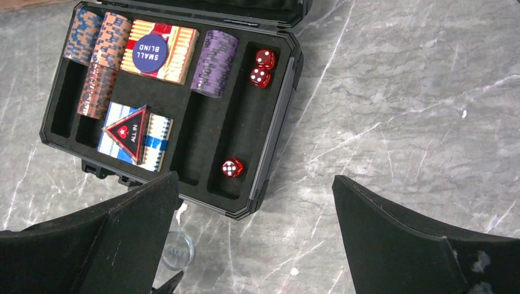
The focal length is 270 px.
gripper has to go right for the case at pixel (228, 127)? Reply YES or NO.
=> NO
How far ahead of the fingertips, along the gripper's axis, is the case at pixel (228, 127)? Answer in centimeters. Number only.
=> 13.1
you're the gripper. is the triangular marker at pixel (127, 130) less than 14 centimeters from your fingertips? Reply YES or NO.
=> NO
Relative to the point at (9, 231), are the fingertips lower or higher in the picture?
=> higher
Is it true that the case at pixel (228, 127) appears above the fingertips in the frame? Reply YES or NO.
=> YES
